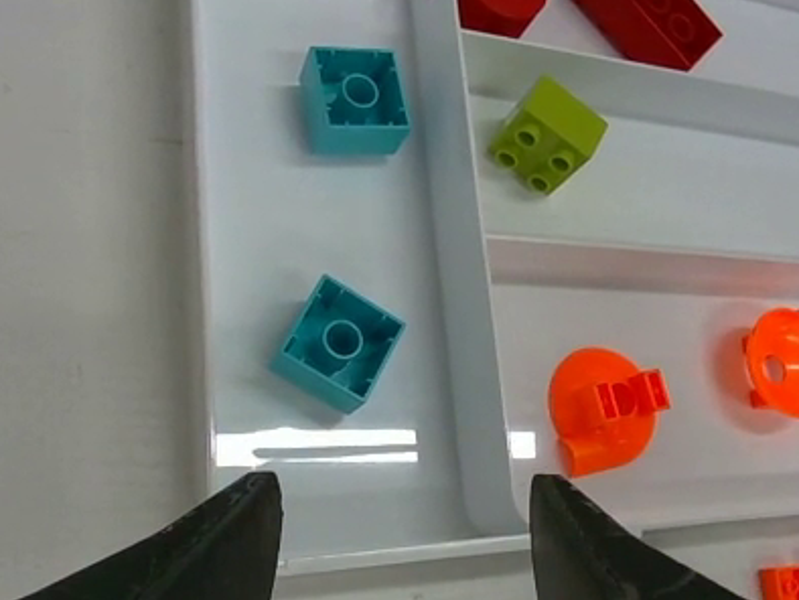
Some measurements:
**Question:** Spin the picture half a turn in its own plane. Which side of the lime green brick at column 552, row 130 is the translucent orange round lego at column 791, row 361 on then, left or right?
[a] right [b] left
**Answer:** b

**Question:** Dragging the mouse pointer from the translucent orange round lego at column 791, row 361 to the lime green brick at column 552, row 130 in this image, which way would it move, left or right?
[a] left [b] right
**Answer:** a

